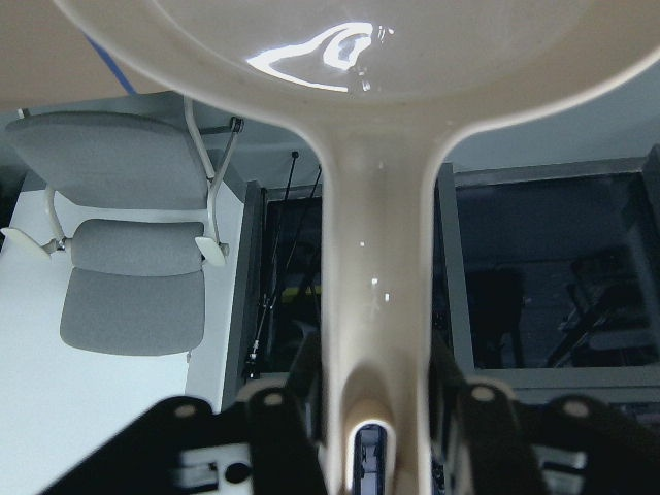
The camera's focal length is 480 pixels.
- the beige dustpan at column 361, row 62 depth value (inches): 7
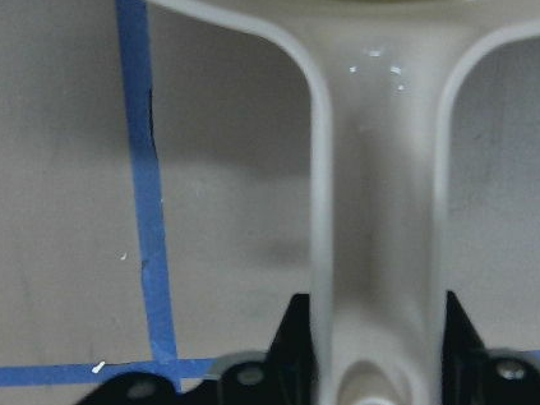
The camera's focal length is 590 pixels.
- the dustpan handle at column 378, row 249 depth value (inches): 6
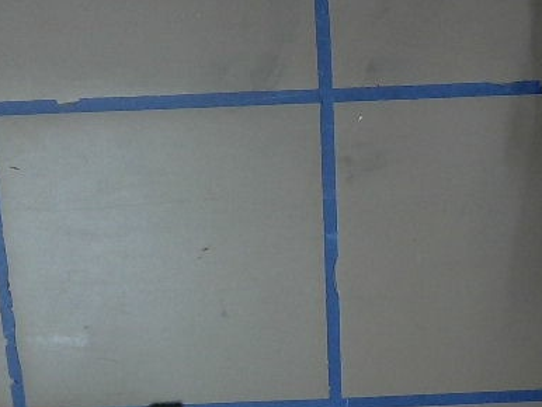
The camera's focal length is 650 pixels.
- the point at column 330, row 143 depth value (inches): 18
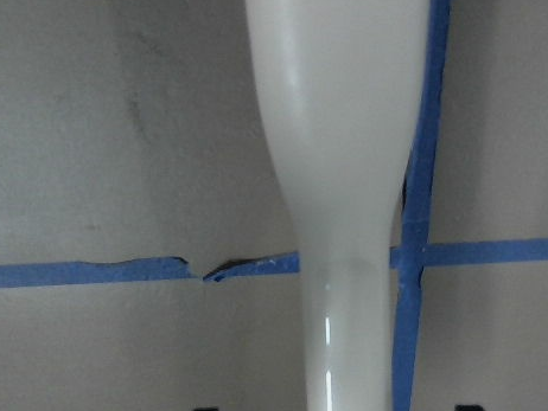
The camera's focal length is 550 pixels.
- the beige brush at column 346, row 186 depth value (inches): 5
